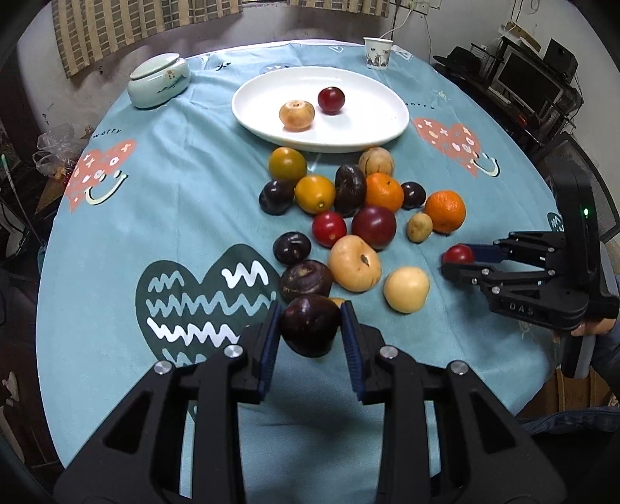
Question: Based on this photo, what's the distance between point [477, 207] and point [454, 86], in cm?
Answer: 44.8 centimeters

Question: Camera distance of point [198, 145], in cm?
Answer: 27.0 centimeters

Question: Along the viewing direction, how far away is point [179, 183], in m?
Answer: 0.237 meters

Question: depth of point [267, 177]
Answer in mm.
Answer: 247 millimeters

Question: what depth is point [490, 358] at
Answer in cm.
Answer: 16.5 centimeters

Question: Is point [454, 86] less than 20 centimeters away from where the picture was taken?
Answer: No

